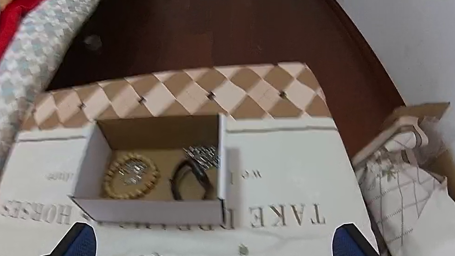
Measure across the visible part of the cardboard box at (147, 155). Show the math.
True size ≈ 13.7 cm
Edge pixels: (147, 117), (148, 223)
Size in the image = sqrt((148 - 147)^2 + (223 - 117)^2) = 106 px
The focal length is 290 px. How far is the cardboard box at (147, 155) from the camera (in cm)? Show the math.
Depth = focal length * true size / size in the image = 290 * 13.7 / 106 = 37.5 cm
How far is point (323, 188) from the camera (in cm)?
36.1
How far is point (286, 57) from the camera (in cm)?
123.7
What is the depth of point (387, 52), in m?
0.996
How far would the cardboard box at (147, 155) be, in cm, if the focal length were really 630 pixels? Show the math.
Depth = focal length * true size / size in the image = 630 * 13.7 / 106 = 81.4 cm
